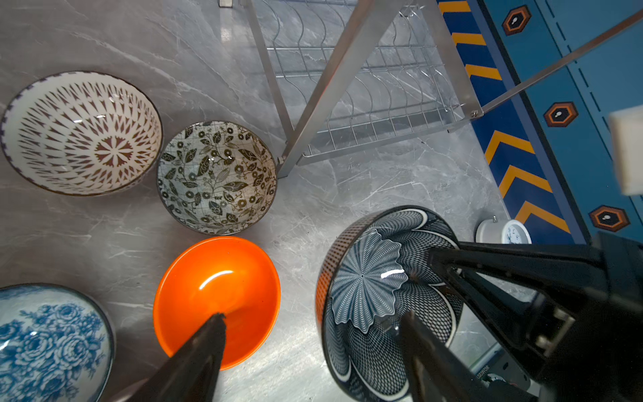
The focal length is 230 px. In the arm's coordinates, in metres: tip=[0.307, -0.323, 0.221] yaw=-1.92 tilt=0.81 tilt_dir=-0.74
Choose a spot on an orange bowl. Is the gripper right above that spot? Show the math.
Orange bowl: at (216, 295)
Going straight down, the gripper lands at: (257, 287)
Offset right in the picture ~ -0.041 m
Offset up in the picture ~ -0.008 m
Picture right, in the arm's axes = (cos(yaw), sin(yaw)) = (cos(-1.92), sin(-1.92)) = (-0.342, -0.940)
Picture up, in the arm's axes = (-sin(yaw), cos(yaw)) = (0.940, -0.342)
Move = offset right * picture right + offset up * picture up = -0.041 * (-0.342, -0.940) + (-0.008) * (0.940, -0.342) = (0.007, 0.041) m
Target = tip + move = (0.307, -0.323) + (0.007, 0.041) = (0.314, -0.282) m
Length of the move = sqrt(0.007**2 + 0.041**2) = 0.042 m
Lined up (within 0.02 m)? 0.042 >= 0.02, so no
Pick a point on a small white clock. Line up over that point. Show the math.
Small white clock: at (504, 231)
Going straight down, the gripper lands at: (257, 287)
Offset right in the picture ~ 0.414 m
Offset up in the picture ~ 0.071 m
Picture right, in the arm's axes = (cos(yaw), sin(yaw)) = (cos(-1.92), sin(-1.92)) = (-0.342, -0.940)
Picture up, in the arm's axes = (-sin(yaw), cos(yaw)) = (0.940, -0.342)
Move = offset right * picture right + offset up * picture up = 0.414 * (-0.342, -0.940) + 0.071 * (0.940, -0.342) = (-0.075, -0.413) m
Target = tip + move = (0.307, -0.323) + (-0.075, -0.413) = (0.232, -0.736) m
Length of the move = sqrt((-0.075)**2 + (-0.413)**2) = 0.420 m
Lined up before the move (within 0.02 m)? 0.420 >= 0.02, so no
